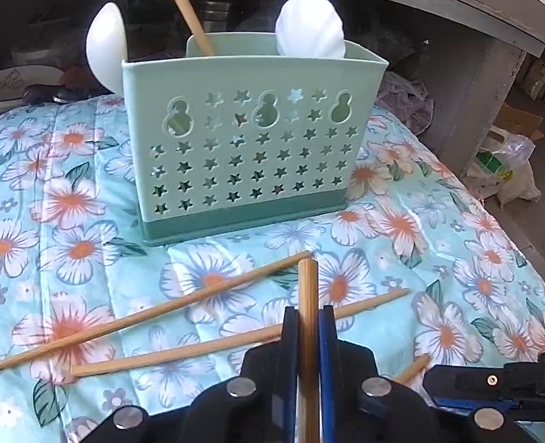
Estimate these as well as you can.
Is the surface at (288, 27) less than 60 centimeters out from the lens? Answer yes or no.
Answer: yes
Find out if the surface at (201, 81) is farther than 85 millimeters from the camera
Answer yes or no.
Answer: yes
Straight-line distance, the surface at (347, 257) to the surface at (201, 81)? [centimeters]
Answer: ~16.6 centimeters
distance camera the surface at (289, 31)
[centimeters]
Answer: About 24.0 centimeters.
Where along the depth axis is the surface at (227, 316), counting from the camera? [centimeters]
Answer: Maybe 23.0 centimeters.
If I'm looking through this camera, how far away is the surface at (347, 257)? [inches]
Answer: It's roughly 10.8 inches from the lens.
